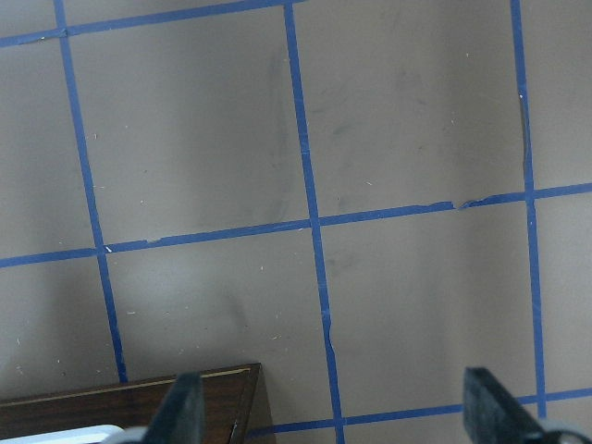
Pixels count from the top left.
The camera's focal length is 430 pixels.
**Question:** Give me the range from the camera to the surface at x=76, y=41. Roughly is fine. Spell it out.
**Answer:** forty-six centimetres

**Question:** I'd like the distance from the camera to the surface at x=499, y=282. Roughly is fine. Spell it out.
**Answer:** forty-eight centimetres

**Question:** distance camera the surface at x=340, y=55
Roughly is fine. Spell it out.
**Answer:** forty-six centimetres

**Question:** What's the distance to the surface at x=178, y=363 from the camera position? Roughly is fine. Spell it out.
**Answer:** fifty centimetres

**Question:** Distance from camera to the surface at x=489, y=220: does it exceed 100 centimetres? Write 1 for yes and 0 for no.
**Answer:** 0

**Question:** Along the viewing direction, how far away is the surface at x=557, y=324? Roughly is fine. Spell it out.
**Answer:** forty-nine centimetres

